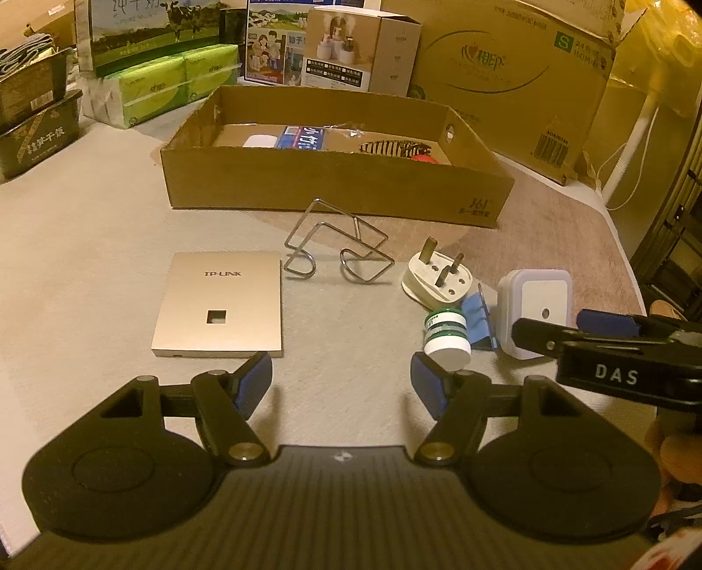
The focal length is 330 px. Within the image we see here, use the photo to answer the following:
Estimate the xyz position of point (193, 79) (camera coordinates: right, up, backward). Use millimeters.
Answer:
(-266, 354, -461)

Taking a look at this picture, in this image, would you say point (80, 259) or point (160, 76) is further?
point (160, 76)

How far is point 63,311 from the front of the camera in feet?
0.62

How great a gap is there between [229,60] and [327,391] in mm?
617

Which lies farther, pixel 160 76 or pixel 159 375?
pixel 160 76

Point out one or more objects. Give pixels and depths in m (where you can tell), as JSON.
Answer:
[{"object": "small green-and-white jar", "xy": [445, 335], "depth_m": 0.195}, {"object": "small product box", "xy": [360, 52], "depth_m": 0.380}, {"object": "blue clip", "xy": [478, 324], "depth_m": 0.221}, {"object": "white square night light", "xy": [537, 307], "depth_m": 0.204}, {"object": "fan pole", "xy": [632, 145]}, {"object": "bent wire stand", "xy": [338, 245]}]

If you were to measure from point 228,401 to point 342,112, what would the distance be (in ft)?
1.44

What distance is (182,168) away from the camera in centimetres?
25.0

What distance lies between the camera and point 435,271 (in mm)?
245

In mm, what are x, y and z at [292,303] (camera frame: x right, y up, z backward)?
(-35, -18, -231)

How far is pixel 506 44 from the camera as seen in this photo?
0.36m

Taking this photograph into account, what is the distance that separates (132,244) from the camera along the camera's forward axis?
0.808ft

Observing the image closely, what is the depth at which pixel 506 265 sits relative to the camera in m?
0.29

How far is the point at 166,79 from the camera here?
16.24 inches

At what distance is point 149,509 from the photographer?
0.125 feet

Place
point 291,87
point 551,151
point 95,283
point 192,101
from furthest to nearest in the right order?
point 192,101
point 551,151
point 291,87
point 95,283

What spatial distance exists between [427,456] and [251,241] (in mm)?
238

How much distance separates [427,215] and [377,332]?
146 mm
